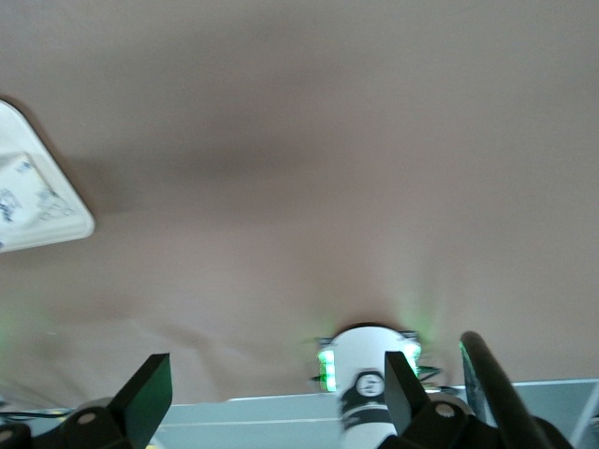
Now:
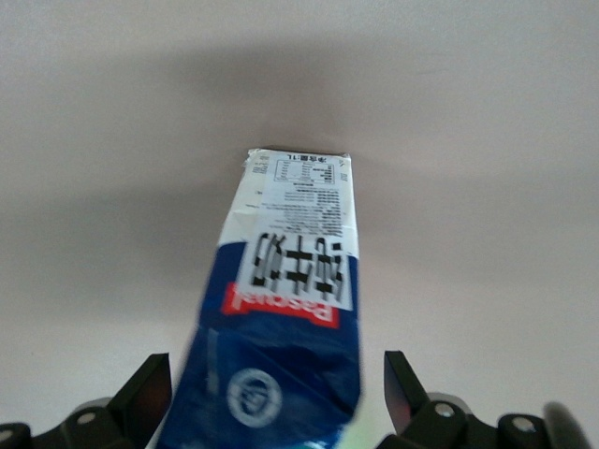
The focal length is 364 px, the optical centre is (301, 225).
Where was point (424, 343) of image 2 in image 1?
[473, 208]
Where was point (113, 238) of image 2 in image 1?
[256, 154]
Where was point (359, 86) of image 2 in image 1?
[426, 24]
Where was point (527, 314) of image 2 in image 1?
[547, 176]
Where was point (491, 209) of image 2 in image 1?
[517, 98]
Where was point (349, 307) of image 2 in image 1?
moved
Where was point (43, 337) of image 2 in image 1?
[199, 239]
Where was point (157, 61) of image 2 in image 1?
[295, 24]
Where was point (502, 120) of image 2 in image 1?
[521, 34]
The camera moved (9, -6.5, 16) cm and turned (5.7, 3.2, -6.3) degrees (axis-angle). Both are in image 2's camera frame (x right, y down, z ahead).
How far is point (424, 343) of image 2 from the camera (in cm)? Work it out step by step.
Same point in image 1: (473, 208)
Lens distortion: small
Without the rotation = (473, 208) rotated by (-5.7, -3.2, 6.3) degrees = (448, 262)
Disparity in y = 262 - 343 = -81 px
Pixels from centre = 262 - 225 = 37 px
Depth = (focal length * move down - pixels from centre * move ahead) / disparity = (364 * (-6.5) - 37 * 16) / (-81) = (-2366 - 592) / (-81) = -2958 / (-81) = 36.5 cm
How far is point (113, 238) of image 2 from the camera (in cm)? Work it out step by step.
Same point in image 1: (256, 154)
Lens distortion: small
Without the rotation = (256, 154) rotated by (-5.7, -3.2, 6.3) degrees = (242, 185)
Disparity in x = 242 - 113 = 129 px
Pixels from centre = 242 - 301 = -59 px
Depth = (focal length * move right - pixels from centre * move ahead) / disparity = (364 * 9 - (-59) * 16) / 129 = (3276 - (-944)) / 129 = 4220 / 129 = 32.7 cm
